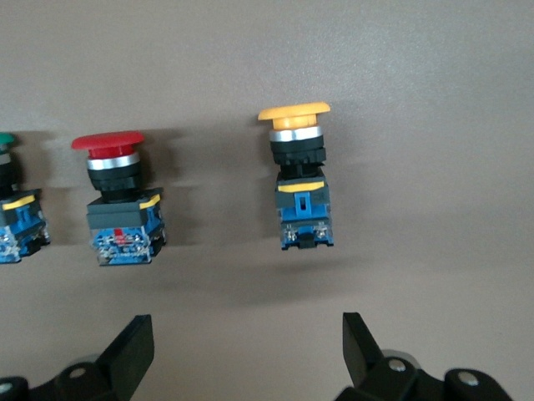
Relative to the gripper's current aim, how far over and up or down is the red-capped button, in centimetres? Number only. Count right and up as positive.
[-7.5, +8.8]

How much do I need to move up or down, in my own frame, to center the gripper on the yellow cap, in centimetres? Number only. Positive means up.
+10.3

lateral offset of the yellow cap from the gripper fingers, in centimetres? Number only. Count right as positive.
+2.7

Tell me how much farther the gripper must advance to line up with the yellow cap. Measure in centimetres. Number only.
1.8

